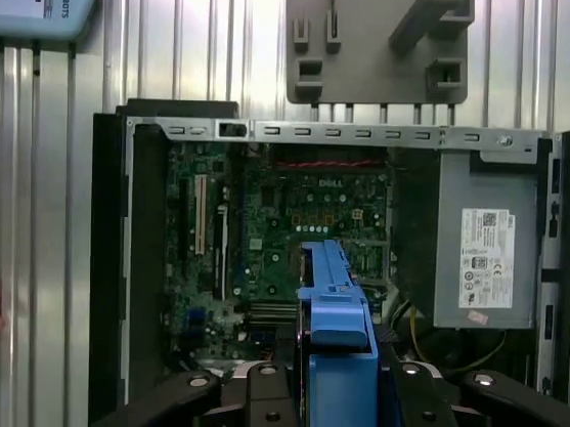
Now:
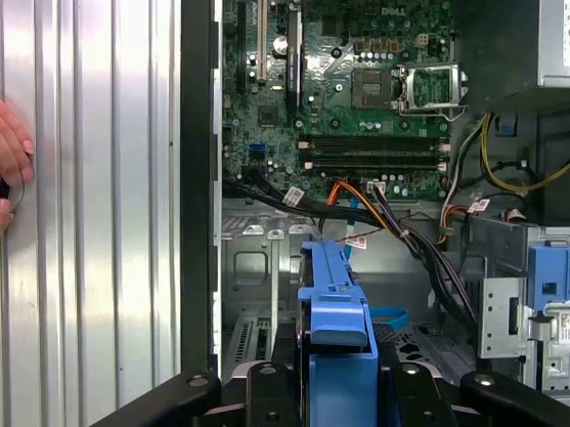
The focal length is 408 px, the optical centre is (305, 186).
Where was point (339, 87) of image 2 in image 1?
[275, 257]
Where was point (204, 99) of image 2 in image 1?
[110, 351]
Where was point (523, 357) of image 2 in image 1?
out of view
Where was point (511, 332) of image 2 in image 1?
out of view
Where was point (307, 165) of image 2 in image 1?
[242, 334]
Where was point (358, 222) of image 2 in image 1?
hidden
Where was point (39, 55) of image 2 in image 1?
[0, 216]
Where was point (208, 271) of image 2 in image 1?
out of view
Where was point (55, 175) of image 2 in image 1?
[12, 327]
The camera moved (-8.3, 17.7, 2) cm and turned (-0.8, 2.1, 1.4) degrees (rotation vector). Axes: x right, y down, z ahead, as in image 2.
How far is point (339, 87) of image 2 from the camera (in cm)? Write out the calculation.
Same point in image 1: (275, 257)
Lens distortion: small
With the camera's turn undone = (275, 257) rotated by (0.8, -2.1, -1.4) degrees = (262, 252)
Parallax in y = 252 - 87 = 165 px
Pixels from centre = 252 - 186 = 66 px
Depth = (focal length * move down - pixels from centre * move ahead) / parallax = (408 * 17.7 - 66 * 2) / 165 = (7221.6 - 132) / 165 = 7089.6 / 165 = 43.0 cm
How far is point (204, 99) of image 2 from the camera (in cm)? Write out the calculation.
Same point in image 1: (110, 351)
Lens distortion: small
With the camera's turn undone = (110, 351) rotated by (0.8, -2.1, -1.4) degrees = (97, 352)
Parallax in y = 352 - 99 = 253 px
Pixels from centre = 352 - 186 = 166 px
Depth = (focal length * move down - pixels from centre * move ahead) / parallax = (408 * 17.7 - 166 * 2) / 253 = (7221.6 - 332) / 253 = 6889.6 / 253 = 27.2 cm
